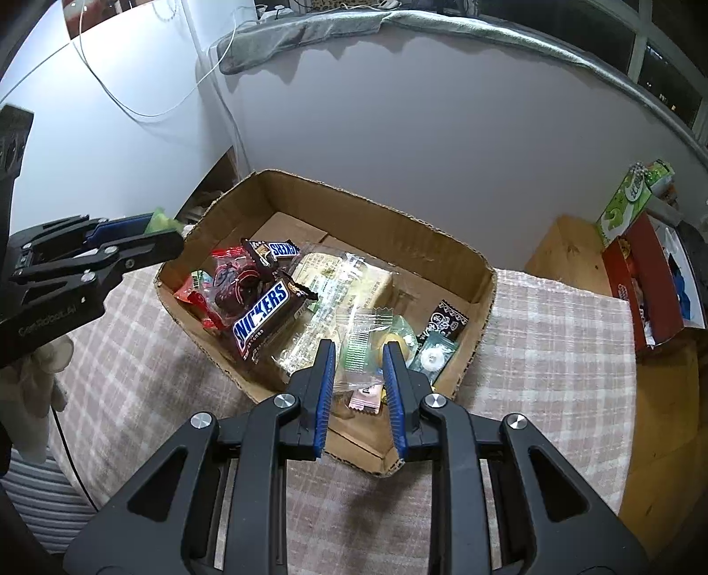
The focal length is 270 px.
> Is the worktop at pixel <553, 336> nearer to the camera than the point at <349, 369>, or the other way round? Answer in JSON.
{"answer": "point at <349, 369>"}
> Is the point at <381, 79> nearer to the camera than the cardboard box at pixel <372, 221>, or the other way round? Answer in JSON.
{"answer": "cardboard box at pixel <372, 221>"}
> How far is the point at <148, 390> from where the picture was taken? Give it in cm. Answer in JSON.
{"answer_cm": 21.2}
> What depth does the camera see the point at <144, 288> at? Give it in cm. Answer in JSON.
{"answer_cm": 28.1}
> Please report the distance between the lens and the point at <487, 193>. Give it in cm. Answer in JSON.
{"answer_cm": 63.6}
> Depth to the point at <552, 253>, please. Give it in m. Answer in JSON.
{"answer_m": 0.636}
